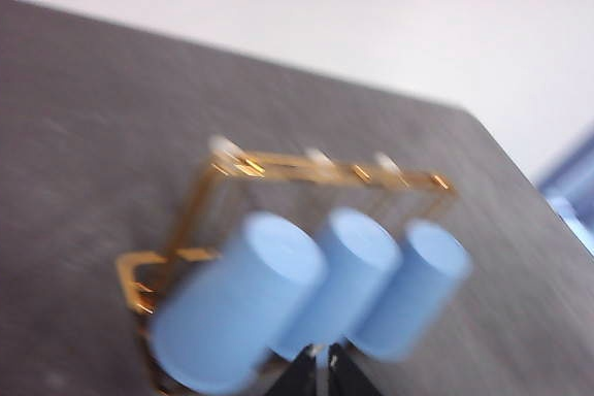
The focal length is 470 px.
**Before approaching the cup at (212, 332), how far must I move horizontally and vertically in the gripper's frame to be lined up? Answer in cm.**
6.9cm left; 8.0cm down.

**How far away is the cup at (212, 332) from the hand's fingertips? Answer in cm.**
18.2cm.

